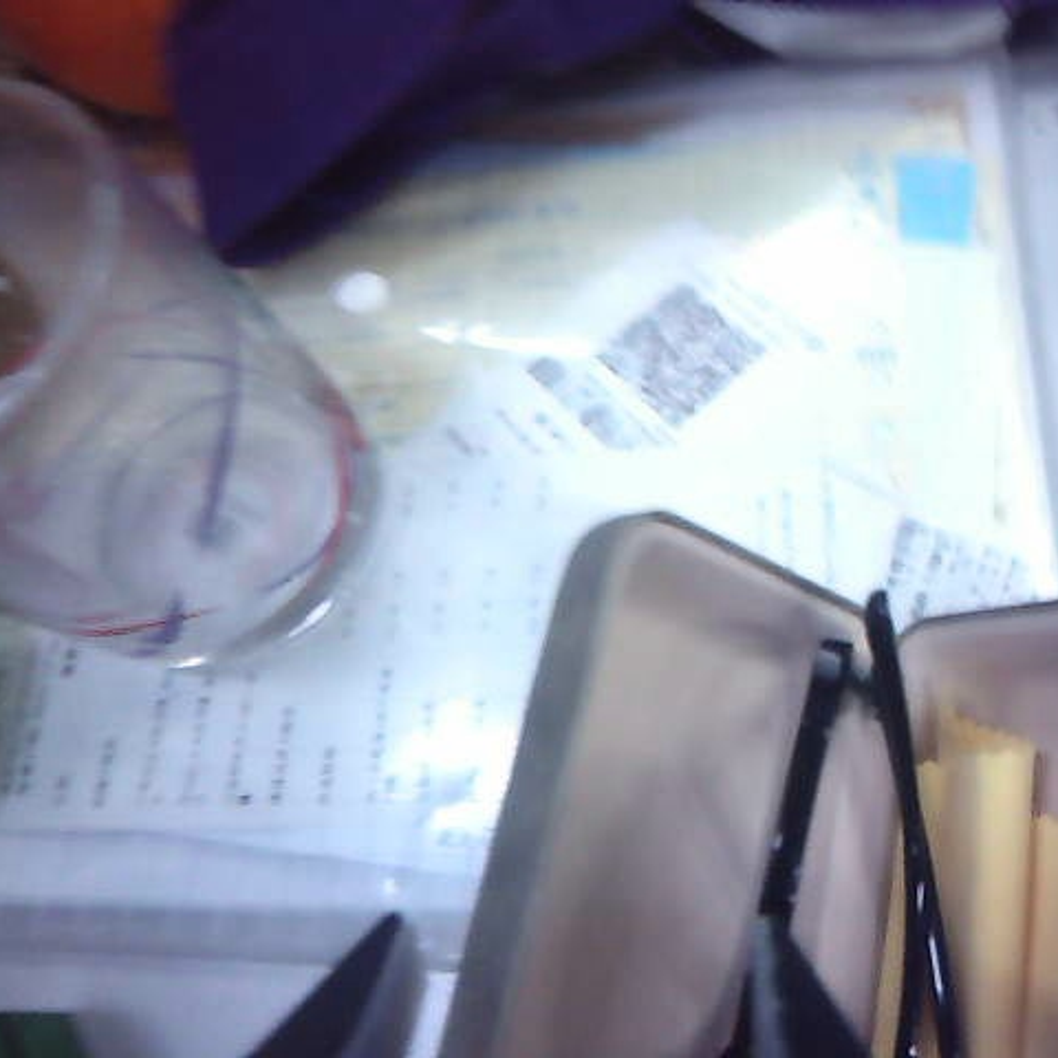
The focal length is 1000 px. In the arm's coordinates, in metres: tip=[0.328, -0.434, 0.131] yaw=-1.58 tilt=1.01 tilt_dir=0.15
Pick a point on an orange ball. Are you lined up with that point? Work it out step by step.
Orange ball: pixel (98, 45)
Where the gripper would land, going straight down: (731, 990)
Error right in the image: about -0.150 m
Error up in the image: about 0.209 m
Image right, in the arm's axes = (cos(yaw), sin(yaw)) = (cos(-1.58), sin(-1.58)) = (-0.009, -1.000)
Image up, in the arm's axes = (-sin(yaw), cos(yaw)) = (1.000, -0.009)
Move = error right * image right + error up * image up = -0.150 * (-0.009, -1.000) + 0.209 * (1.000, -0.009) = (0.210, 0.148) m
New position = tip + move = (0.328, -0.434) + (0.210, 0.148) = (0.538, -0.286) m
Distance to move = sqrt(0.210^2 + 0.148^2) = 0.257 m
Lined up (within 0.02 m)? 0.257 >= 0.02, so no
